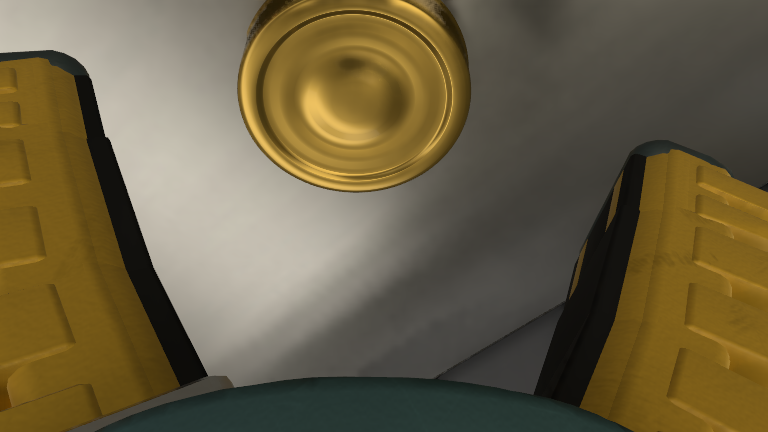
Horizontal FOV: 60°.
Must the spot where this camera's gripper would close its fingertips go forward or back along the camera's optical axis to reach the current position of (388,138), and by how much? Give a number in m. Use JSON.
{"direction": "forward", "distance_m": 0.054}

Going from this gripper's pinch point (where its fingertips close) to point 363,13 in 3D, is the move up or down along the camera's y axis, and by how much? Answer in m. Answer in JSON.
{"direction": "up", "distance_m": 0.041}

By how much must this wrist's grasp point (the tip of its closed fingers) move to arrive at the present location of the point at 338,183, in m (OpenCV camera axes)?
(-0.009, -0.004, 0.062)

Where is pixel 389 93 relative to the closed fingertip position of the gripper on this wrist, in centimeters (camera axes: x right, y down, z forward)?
(0.5, -2.5, 4.5)

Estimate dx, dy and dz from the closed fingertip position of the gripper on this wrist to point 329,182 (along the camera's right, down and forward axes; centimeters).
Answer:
(-1.1, -0.4, 6.1)

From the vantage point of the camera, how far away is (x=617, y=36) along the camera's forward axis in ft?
0.554

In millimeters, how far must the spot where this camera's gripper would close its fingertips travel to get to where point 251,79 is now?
57

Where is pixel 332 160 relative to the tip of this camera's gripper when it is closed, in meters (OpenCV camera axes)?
(-0.010, -0.010, 0.058)

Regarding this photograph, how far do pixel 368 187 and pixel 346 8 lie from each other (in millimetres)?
51

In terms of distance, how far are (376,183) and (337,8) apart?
5.0 cm

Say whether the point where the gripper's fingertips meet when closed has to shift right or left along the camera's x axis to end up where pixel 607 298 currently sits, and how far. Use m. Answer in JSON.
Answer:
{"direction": "right", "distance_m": 0.033}

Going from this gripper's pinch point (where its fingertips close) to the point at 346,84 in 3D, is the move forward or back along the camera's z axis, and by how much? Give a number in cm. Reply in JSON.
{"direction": "forward", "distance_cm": 4.3}

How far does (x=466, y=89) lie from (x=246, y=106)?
54 mm

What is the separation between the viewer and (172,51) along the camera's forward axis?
169mm

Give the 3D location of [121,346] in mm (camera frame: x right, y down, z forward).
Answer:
(-26, 13, 65)

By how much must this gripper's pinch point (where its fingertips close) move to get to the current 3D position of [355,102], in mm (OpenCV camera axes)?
(-3, -23, 46)

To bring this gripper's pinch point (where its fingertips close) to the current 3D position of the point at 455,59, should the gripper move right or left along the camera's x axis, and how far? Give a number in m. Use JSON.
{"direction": "right", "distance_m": 0.021}

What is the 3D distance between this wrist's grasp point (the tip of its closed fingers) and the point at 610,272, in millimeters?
46

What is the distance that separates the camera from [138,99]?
0.583ft

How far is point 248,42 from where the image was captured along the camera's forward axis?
155 millimetres
